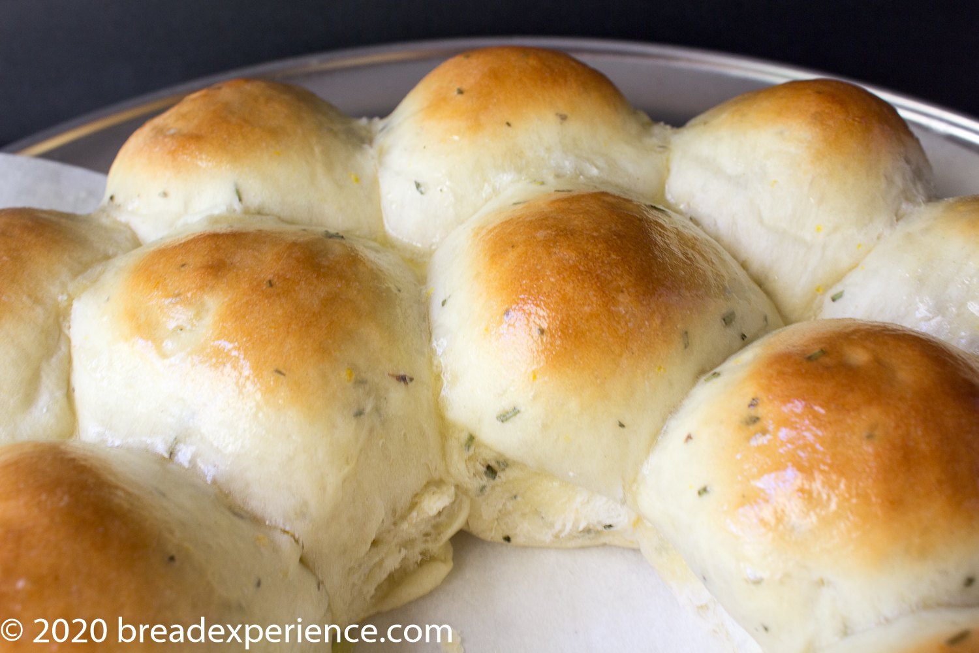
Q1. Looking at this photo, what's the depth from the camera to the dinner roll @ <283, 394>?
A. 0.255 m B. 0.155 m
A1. B

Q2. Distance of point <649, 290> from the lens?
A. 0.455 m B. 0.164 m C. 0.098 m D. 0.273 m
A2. B

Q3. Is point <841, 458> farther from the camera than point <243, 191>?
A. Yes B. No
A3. B

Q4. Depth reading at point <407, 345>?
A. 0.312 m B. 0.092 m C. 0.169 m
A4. C

